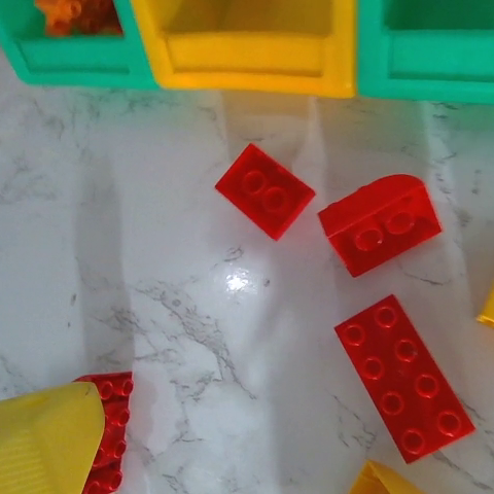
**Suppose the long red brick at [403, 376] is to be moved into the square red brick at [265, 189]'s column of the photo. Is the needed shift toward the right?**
no

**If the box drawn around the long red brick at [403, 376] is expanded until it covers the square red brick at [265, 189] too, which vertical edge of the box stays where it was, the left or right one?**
right

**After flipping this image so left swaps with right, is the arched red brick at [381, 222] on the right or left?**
left

